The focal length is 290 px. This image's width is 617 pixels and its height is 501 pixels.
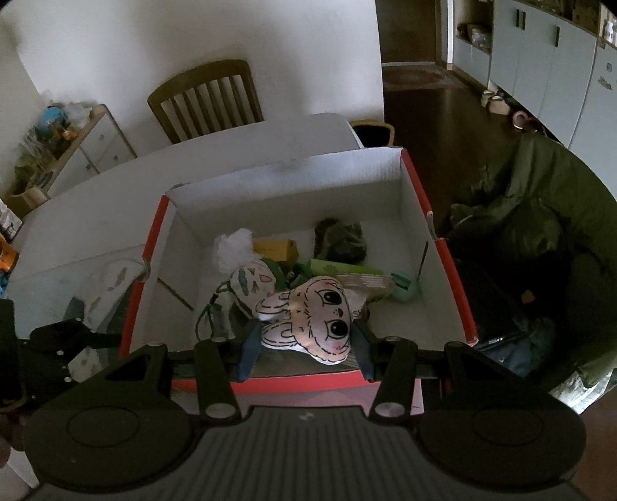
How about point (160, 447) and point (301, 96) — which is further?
point (301, 96)

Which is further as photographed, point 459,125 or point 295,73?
point 459,125

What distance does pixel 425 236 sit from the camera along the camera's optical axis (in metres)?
0.240

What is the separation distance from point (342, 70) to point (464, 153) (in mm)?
917

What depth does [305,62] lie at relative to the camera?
1.009m

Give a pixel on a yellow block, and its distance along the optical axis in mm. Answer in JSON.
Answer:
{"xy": [276, 250], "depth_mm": 320}

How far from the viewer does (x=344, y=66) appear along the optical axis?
1.031 meters

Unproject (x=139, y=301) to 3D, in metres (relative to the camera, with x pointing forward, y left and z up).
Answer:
(0.234, 0.154, -0.041)

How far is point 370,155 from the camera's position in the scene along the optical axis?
0.282m

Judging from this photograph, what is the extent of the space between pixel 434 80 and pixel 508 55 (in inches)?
31.62

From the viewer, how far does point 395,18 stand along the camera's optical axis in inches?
72.74

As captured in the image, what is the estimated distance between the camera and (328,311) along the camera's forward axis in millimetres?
140

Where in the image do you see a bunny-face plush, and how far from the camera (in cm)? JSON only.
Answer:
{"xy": [312, 320], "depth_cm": 13.9}

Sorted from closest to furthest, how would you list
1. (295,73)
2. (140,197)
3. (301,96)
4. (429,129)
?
(140,197) < (295,73) < (301,96) < (429,129)

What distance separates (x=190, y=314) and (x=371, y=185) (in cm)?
26.2

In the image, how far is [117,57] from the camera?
0.817m

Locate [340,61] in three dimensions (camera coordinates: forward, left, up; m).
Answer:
(1.015, -0.146, 0.829)

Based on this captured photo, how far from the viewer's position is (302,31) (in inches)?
34.99

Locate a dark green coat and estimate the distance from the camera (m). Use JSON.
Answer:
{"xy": [540, 216], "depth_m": 0.394}

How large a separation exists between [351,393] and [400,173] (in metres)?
0.233
